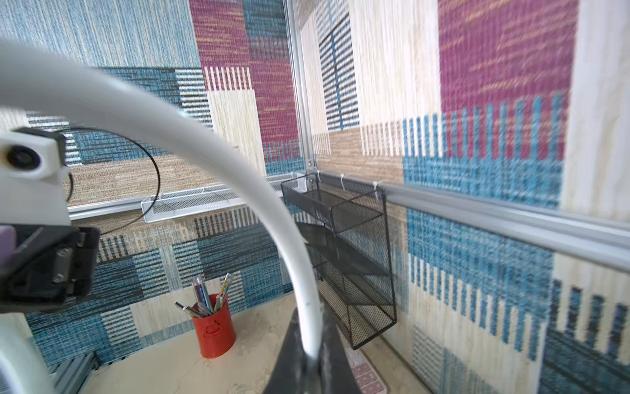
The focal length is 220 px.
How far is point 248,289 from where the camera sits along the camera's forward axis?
80.5cm

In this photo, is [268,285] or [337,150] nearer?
[337,150]

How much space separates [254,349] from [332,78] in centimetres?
69.6

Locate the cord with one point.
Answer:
[272,211]

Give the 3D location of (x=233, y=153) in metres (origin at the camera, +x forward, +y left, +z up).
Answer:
(0.053, 0.019, 0.009)

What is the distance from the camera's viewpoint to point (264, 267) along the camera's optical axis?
2.681ft

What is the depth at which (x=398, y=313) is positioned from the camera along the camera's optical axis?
0.523 m

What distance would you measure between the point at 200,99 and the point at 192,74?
65 millimetres

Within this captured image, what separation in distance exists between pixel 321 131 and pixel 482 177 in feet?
1.553

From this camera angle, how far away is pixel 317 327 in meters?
0.073

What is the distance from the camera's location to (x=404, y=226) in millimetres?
458

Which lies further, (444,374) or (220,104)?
(220,104)

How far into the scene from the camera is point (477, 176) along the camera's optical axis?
0.307m

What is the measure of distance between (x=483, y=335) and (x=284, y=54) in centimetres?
82.3

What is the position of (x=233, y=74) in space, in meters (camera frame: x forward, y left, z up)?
(0.676, 0.239, 0.344)

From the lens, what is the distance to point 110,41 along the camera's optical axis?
1.822ft

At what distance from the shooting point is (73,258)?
216mm

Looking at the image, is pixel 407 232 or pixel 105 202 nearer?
pixel 407 232
